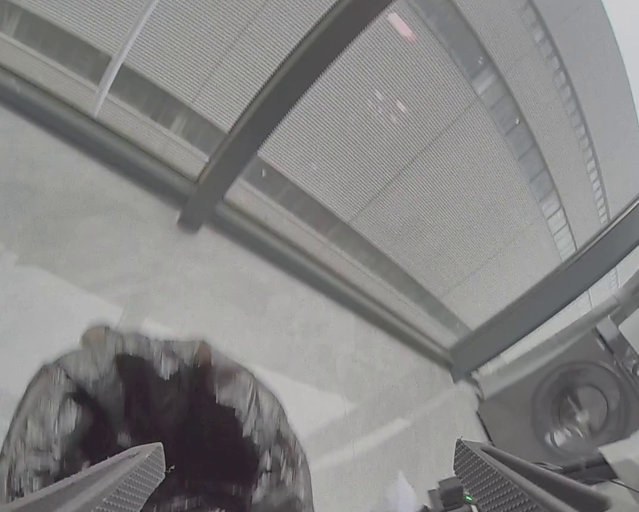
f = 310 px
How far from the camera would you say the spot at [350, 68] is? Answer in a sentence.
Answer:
I'd say 72.4 cm.
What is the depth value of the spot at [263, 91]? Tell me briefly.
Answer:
Maybe 63.5 cm.
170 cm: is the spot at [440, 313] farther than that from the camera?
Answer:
No
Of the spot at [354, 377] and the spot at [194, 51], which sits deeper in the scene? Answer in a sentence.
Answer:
I think the spot at [354, 377].
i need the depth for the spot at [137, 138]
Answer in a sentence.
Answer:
Its depth is about 74.1 cm.
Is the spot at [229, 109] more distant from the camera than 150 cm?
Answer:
No
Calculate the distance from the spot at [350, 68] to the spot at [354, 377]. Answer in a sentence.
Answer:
My estimate is 83.0 cm.
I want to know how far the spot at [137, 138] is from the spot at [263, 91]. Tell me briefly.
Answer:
About 38.1 cm.
